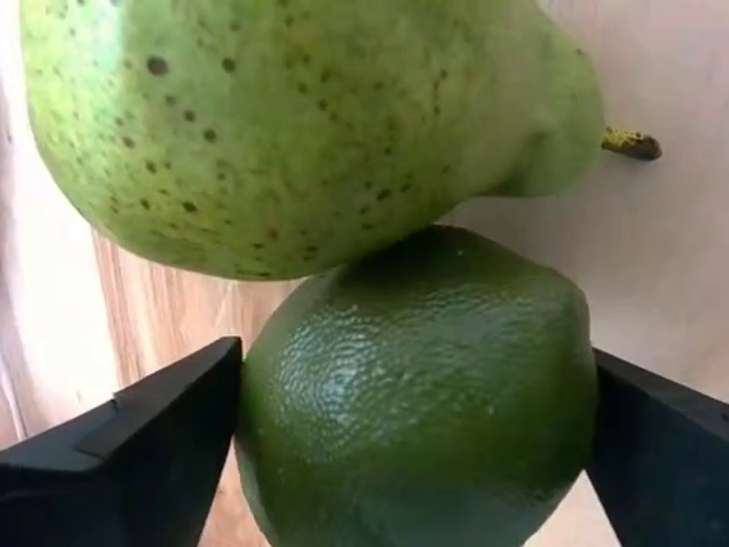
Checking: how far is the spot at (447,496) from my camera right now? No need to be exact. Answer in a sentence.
From the look of it, the spot at (447,496) is 7 centimeters from the camera.
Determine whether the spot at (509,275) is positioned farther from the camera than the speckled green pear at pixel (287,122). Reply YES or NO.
YES
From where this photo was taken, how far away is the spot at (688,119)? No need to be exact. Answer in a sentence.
The range from the camera to the spot at (688,119) is 12 centimeters.
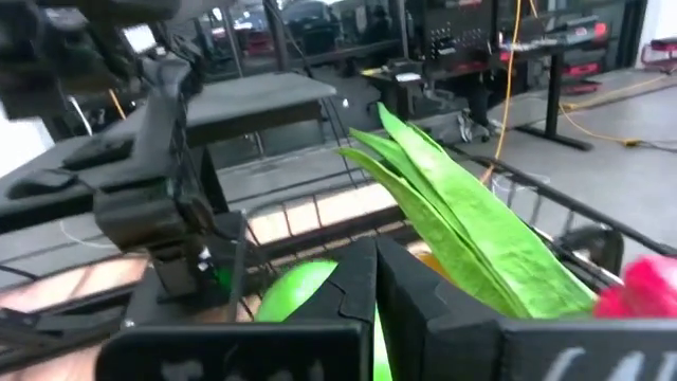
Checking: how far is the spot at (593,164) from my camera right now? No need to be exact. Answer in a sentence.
From the look of it, the spot at (593,164) is 232 centimeters from the camera.
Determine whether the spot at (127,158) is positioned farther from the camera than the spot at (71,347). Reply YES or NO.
YES
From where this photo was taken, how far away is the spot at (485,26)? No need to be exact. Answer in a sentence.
The range from the camera to the spot at (485,26) is 199 centimeters.
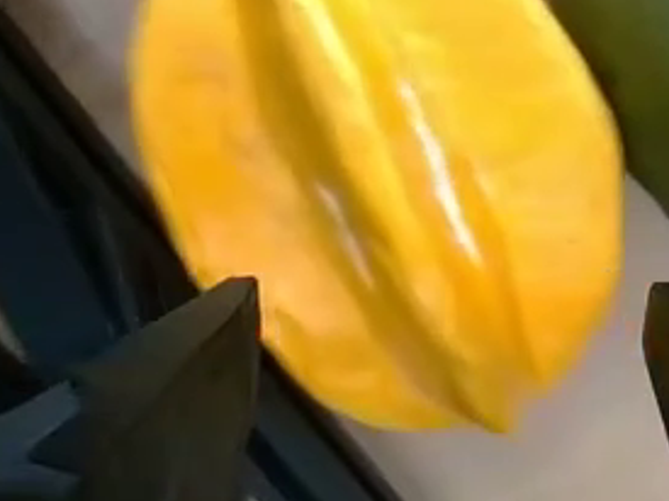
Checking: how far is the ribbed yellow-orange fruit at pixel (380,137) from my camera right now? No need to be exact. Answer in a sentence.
From the look of it, the ribbed yellow-orange fruit at pixel (380,137) is 12 centimeters from the camera.
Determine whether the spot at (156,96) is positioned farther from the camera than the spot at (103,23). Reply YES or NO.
NO
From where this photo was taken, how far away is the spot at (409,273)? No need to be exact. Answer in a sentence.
The range from the camera to the spot at (409,273) is 13 centimeters.
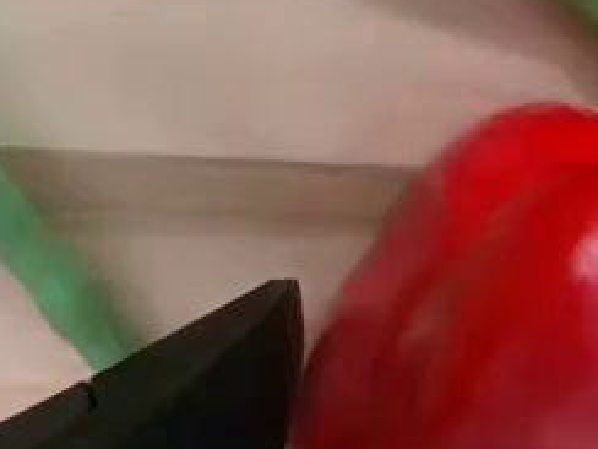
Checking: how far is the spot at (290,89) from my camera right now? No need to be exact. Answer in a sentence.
From the look of it, the spot at (290,89) is 10 centimeters from the camera.
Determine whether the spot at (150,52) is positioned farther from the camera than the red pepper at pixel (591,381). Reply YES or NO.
YES
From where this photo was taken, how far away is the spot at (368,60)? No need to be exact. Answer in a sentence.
The range from the camera to the spot at (368,60) is 10 centimeters.
